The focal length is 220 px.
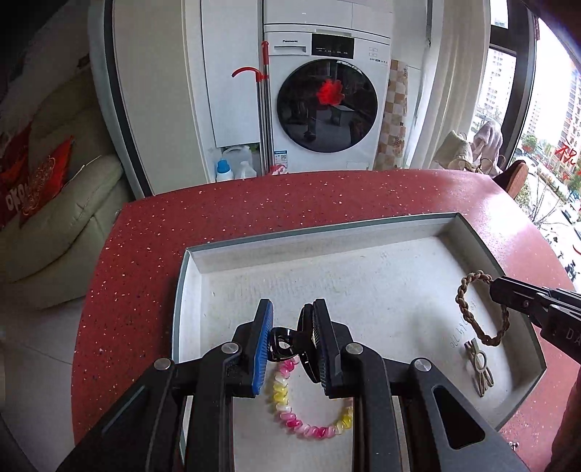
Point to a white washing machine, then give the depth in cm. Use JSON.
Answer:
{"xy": [327, 90], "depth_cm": 84.1}

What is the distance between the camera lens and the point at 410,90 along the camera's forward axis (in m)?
0.971

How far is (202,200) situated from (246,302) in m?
0.170

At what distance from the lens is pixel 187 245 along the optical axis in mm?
227

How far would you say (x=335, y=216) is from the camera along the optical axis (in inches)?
10.09

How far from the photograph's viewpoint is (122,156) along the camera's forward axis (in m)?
0.644

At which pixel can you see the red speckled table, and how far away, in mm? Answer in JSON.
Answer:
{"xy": [236, 207], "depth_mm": 269}

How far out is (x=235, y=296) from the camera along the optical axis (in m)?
0.182

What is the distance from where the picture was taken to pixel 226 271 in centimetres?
19.9

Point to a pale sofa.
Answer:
(65,218)

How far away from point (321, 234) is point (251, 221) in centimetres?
9.4

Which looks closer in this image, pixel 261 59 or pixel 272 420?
pixel 272 420

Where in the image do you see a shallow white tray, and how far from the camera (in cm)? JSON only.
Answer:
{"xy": [312, 237], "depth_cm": 19.5}

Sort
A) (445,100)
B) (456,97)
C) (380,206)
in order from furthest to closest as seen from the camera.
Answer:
(445,100)
(456,97)
(380,206)

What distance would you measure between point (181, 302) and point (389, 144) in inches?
53.11

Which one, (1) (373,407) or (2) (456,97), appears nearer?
(1) (373,407)

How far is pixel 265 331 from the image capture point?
93 millimetres

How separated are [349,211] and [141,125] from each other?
0.785 metres

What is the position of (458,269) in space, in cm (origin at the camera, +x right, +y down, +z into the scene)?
(18.2, 2.3, 19.6)

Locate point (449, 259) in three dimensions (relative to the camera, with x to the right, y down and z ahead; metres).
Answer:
(0.174, 0.012, 0.206)

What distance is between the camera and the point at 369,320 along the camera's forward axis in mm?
166

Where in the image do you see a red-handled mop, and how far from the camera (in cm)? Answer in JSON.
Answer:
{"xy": [265, 98], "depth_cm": 69.1}
